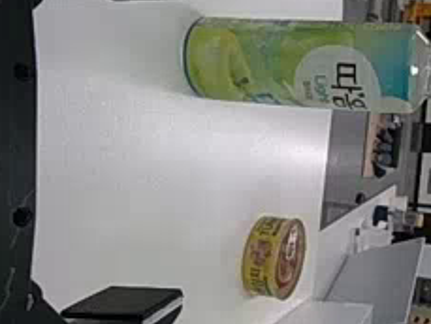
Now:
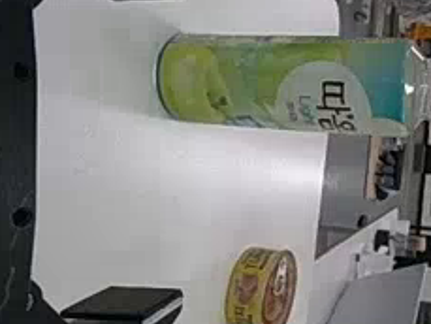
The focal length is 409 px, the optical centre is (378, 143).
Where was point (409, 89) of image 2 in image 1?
[414, 70]
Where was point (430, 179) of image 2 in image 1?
[427, 157]
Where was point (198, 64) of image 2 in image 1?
[222, 46]
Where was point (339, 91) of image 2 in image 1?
[352, 72]
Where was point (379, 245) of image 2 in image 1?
[378, 221]
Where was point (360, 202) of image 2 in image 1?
[358, 179]
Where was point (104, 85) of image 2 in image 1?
[140, 65]
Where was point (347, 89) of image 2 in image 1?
[359, 70]
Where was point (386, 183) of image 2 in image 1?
[384, 161]
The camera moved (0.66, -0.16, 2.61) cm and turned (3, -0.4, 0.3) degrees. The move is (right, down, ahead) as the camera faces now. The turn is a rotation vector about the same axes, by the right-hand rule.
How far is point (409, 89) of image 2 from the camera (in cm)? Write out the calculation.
Match in image 1: (414, 70)
Lens distortion: small
Corrected for the turn = (414, 70) rotated by (-3, 0.4, -0.3) degrees = (416, 92)
Parallax in x = 416 - 409 = 7 px, too small to triangulate
Depth ≈ 21.7 cm
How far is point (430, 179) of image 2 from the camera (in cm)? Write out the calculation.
Match in image 1: (427, 157)
Lens distortion: small
Corrected for the turn = (427, 157) rotated by (-3, 0.4, -0.3) degrees = (430, 178)
Parallax in y = 178 - 179 = -1 px, too small to triangulate
Depth ≈ 1068.0 cm
